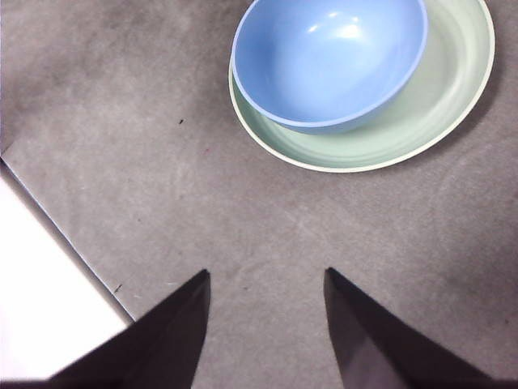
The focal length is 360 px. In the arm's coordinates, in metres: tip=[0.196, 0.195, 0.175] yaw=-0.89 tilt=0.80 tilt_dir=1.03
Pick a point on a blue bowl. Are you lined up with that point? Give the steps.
Blue bowl: at (319, 65)
Going straight down, the gripper lands at: (336, 310)
Offset right in the picture ≈ 0.000 m
Offset up in the picture ≈ 0.196 m
Picture right, in the arm's axes = (cos(yaw), sin(yaw)) = (cos(-0.89), sin(-0.89)) = (0.629, -0.777)
Picture up, in the arm's axes = (-sin(yaw), cos(yaw)) = (0.777, 0.629)
Move = offset right × picture right + offset up × picture up = 0.000 × (0.629, -0.777) + 0.196 × (0.777, 0.629) = (0.152, 0.123) m
New position = tip + move = (0.196, 0.195) + (0.152, 0.123) = (0.348, 0.318) m
Length of the move = √(0.152² + 0.123²) = 0.196 m
Lined up (within 0.02 m)? 0.196 ≥ 0.02, so no
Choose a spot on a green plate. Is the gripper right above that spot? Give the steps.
Green plate: at (448, 81)
Going straight down, the gripper lands at: (336, 310)
Offset right in the picture ≈ 0.096 m
Offset up in the picture ≈ 0.164 m
Picture right, in the arm's axes = (cos(yaw), sin(yaw)) = (cos(-0.89), sin(-0.89)) = (0.629, -0.777)
Picture up, in the arm's axes = (-sin(yaw), cos(yaw)) = (0.777, 0.629)
Move = offset right × picture right + offset up × picture up = 0.096 × (0.629, -0.777) + 0.164 × (0.777, 0.629) = (0.188, 0.029) m
New position = tip + move = (0.196, 0.195) + (0.188, 0.029) = (0.384, 0.224) m
Length of the move = √(0.188² + 0.029²) = 0.190 m
Lined up (within 0.02 m)? 0.190 ≥ 0.02, so no
